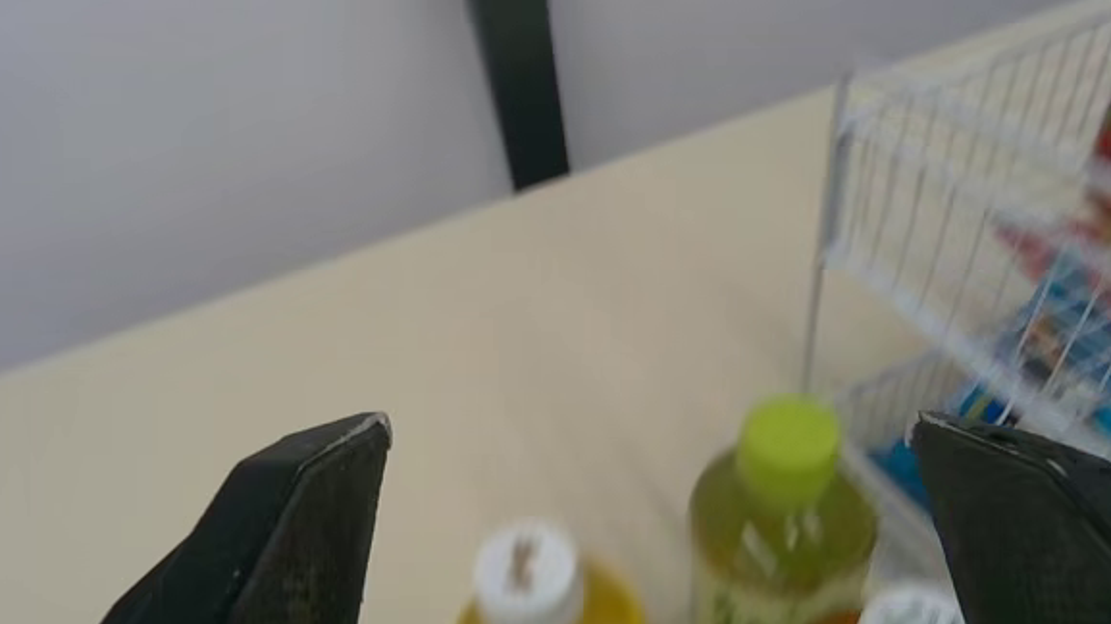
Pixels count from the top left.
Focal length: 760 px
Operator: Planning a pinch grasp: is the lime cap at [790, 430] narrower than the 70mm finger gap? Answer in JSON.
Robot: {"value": true}
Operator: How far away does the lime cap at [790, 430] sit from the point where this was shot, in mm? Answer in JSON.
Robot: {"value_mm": 227}
